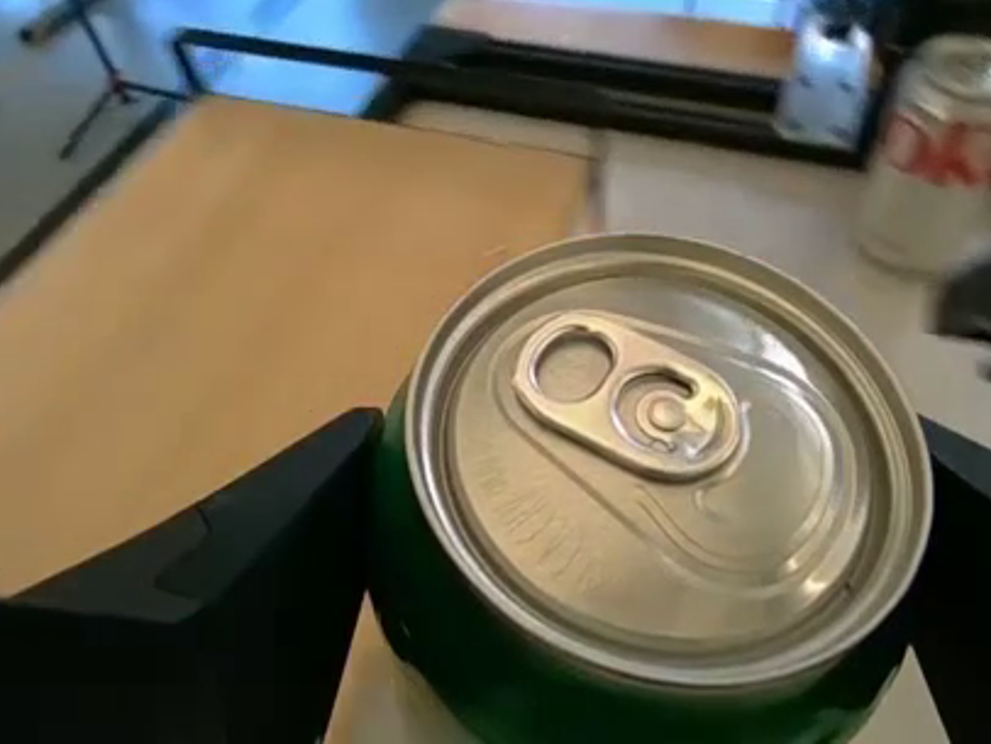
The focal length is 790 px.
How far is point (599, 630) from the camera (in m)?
0.07
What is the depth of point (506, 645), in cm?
7.1
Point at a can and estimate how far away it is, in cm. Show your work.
Pixel: (950, 142)
Opposite edges: (905, 268), (983, 36)
Span in pixels = sqrt((983 - 905)**2 + (268 - 36)**2) = 245 px
Real span ~ 12.9 cm
Distance from the camera = focal length * real span / span in pixels = 790 * 12.9 / 245 = 41.6 cm
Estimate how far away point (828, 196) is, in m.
0.52
